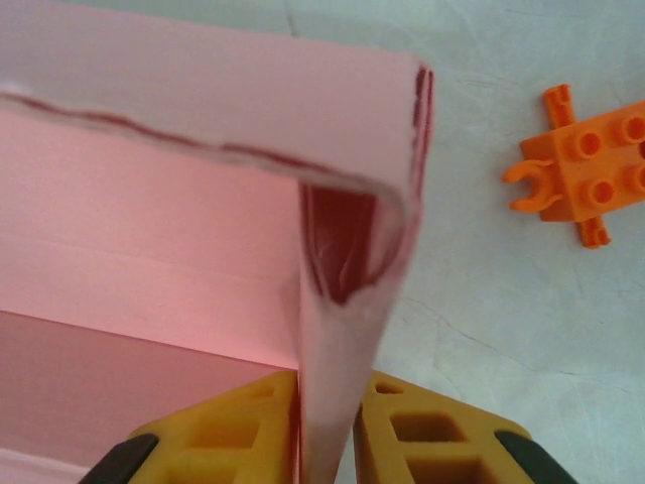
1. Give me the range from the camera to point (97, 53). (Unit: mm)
134 mm
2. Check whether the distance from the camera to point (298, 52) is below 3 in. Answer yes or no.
No
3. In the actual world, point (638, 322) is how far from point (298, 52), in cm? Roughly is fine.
16 cm
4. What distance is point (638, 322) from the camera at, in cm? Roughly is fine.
15 cm
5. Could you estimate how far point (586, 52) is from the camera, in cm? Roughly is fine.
15 cm
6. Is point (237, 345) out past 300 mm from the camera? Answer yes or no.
No
